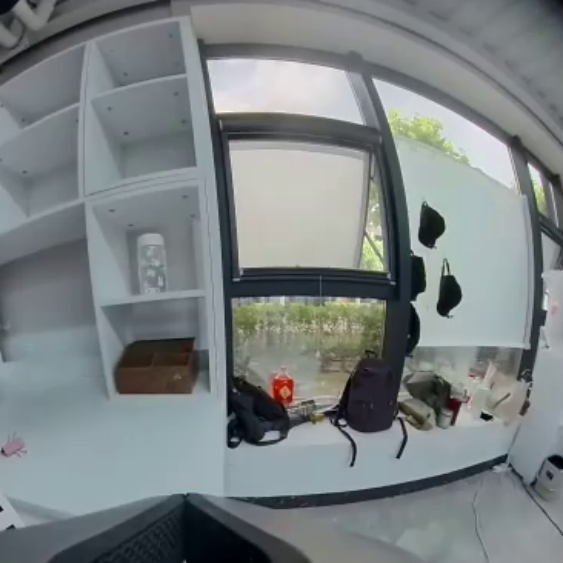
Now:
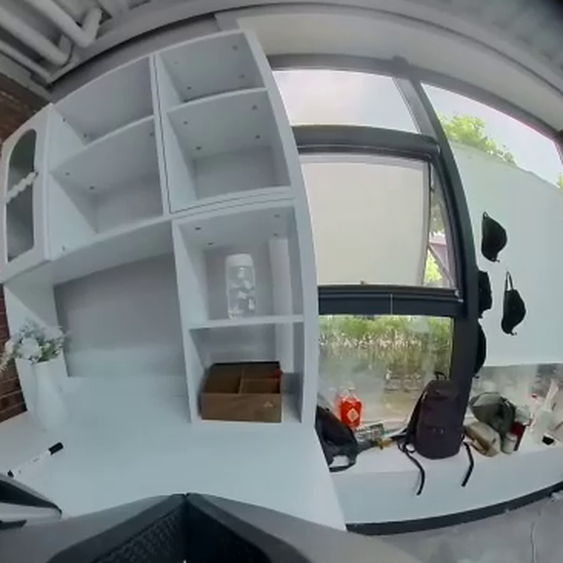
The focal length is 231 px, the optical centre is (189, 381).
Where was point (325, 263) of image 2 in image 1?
[255, 247]
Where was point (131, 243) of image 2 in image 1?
[53, 226]
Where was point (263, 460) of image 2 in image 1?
[164, 427]
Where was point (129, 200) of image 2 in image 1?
[61, 184]
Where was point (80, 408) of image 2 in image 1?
[12, 391]
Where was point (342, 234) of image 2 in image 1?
[276, 219]
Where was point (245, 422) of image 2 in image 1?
[158, 394]
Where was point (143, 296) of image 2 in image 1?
[73, 278]
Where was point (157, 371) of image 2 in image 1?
[88, 352]
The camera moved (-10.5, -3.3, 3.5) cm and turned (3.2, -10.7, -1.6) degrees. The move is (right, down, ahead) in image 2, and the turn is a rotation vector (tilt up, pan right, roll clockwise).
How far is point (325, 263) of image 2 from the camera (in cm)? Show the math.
Same point in image 1: (255, 247)
Lens distortion: too large to triangulate
Depth by eye ≈ 96.4 cm
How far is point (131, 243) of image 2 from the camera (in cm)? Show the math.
Same point in image 1: (53, 226)
Lens distortion: too large to triangulate
Depth by eye ≈ 59.1 cm
